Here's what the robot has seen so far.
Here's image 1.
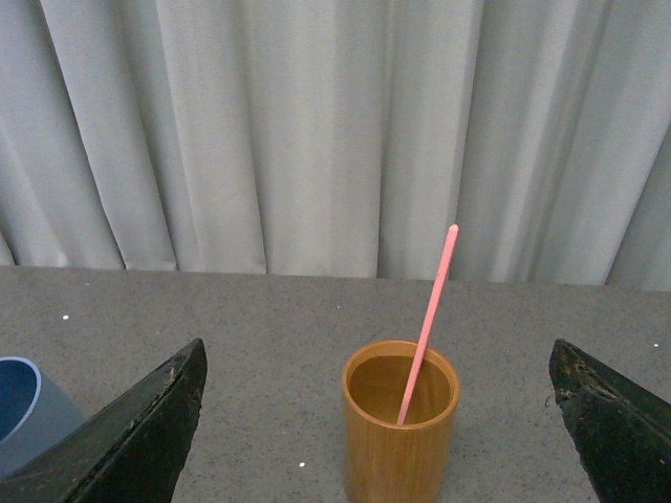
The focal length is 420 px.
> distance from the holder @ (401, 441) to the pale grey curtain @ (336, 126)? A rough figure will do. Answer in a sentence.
They're about 37 centimetres apart.
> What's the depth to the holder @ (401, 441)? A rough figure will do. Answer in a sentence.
It's about 27 centimetres away.
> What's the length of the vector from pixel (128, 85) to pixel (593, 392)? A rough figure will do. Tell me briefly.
Close to 58 centimetres.
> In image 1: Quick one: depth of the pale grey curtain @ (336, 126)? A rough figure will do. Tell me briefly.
Close to 51 centimetres.
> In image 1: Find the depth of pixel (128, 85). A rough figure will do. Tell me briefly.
Close to 51 centimetres.
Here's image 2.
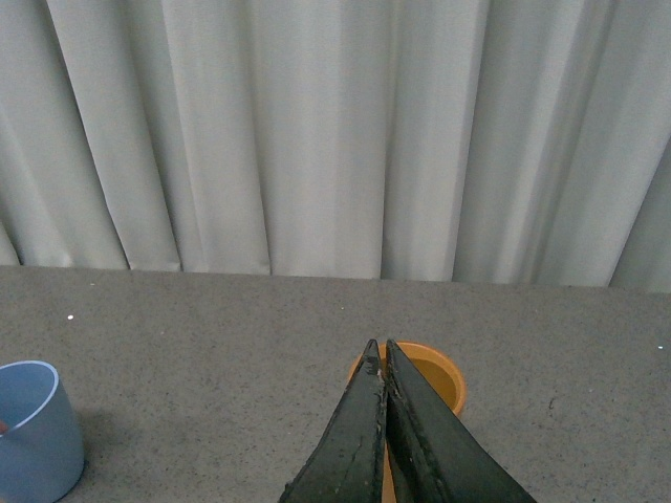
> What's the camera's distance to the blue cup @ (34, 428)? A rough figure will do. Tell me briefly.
Maybe 30 centimetres.
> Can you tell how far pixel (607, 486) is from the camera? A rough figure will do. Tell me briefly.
35 centimetres or so.
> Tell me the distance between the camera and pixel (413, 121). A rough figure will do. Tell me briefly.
Depth: 54 centimetres.
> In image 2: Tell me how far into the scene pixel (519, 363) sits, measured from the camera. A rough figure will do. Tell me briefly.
About 48 centimetres.
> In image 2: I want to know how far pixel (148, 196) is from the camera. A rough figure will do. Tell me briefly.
Roughly 58 centimetres from the viewpoint.
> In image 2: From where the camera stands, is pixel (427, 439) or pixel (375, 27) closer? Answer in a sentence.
I'd say pixel (427, 439).
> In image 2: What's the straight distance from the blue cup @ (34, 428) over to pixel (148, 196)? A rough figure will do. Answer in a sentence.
They're about 35 centimetres apart.
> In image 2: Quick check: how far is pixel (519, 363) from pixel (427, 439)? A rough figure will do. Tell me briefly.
Looks like 47 centimetres.
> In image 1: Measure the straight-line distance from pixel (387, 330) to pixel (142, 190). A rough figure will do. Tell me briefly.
Best guess: 38 centimetres.
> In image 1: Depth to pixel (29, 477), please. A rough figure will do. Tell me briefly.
Approximately 6 centimetres.
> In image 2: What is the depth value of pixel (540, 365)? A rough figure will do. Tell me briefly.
About 48 centimetres from the camera.
